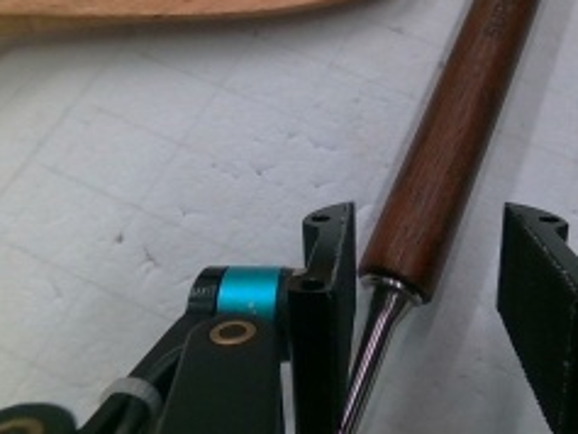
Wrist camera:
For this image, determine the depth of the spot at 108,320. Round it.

12 cm.

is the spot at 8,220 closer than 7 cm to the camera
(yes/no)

No.

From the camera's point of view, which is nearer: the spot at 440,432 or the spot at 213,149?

The spot at 440,432.

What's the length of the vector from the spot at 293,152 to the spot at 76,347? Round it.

7 cm.

